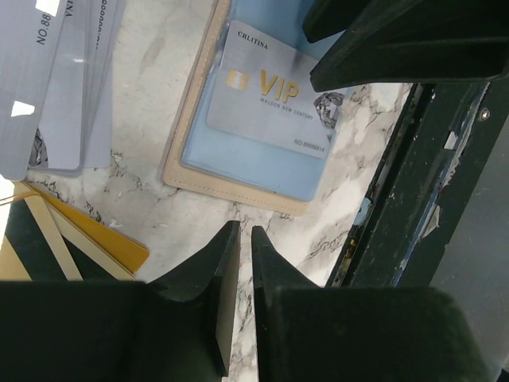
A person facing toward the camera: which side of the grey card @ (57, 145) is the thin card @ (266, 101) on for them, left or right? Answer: Left
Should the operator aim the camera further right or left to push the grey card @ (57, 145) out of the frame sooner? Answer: Right
